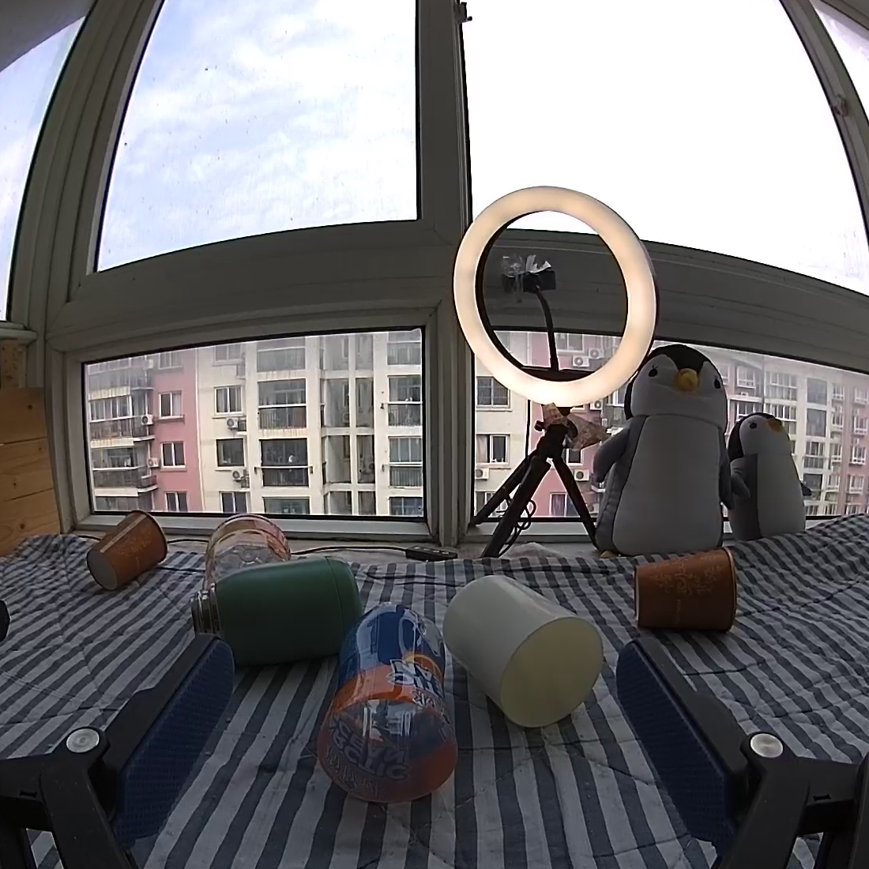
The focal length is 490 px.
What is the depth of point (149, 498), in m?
0.780
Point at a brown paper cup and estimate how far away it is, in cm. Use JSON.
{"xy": [690, 593], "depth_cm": 35.2}
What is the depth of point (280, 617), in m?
0.333
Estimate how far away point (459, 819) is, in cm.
19.7
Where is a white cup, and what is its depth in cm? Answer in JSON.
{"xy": [536, 657], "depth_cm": 26.0}
